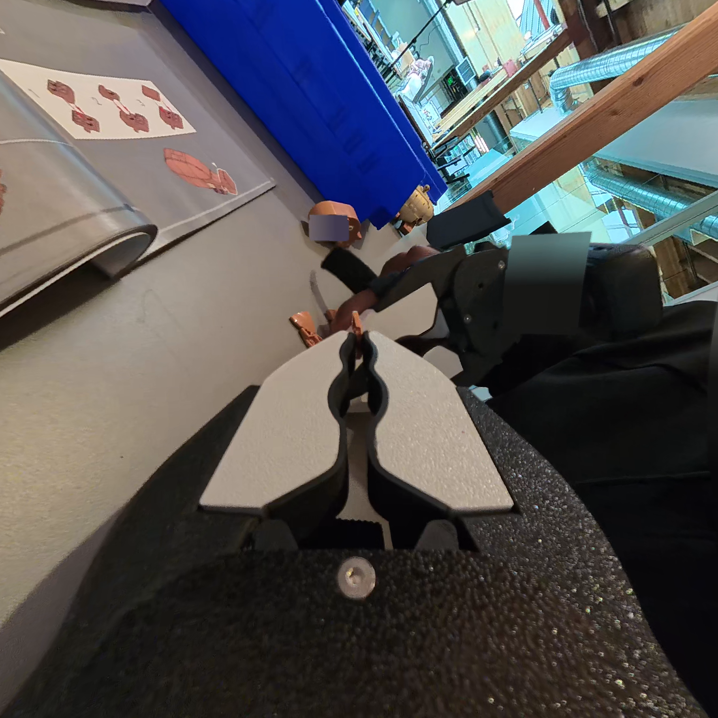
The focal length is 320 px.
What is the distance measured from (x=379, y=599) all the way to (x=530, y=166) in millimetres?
1927

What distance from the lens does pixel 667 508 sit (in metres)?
0.212

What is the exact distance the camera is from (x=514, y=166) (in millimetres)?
1532

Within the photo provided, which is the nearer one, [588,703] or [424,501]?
[588,703]

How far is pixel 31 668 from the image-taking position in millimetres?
78

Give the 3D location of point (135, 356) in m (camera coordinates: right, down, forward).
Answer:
(-0.090, -0.001, 0.129)

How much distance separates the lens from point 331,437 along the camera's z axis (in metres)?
0.078

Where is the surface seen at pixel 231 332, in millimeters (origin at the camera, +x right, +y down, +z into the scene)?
(-69, -14, 172)

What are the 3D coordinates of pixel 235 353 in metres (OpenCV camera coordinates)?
(-0.065, -0.003, 0.168)

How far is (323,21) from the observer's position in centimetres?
25.8

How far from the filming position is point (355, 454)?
0.206 m

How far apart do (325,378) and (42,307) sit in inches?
4.13

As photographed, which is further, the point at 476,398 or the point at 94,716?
the point at 476,398

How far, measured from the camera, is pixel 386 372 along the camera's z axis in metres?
0.100

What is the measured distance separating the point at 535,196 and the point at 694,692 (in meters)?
5.350

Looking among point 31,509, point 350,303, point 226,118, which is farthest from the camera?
point 226,118

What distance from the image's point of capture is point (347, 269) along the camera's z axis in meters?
0.243

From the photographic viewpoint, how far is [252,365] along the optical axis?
173 millimetres

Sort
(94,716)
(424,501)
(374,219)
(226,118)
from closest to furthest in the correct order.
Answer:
1. (94,716)
2. (424,501)
3. (226,118)
4. (374,219)

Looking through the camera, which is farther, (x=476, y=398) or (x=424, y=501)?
(x=476, y=398)

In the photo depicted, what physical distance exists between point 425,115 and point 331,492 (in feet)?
20.050

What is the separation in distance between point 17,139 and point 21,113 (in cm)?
1.3

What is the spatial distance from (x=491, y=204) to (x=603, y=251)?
1.166m
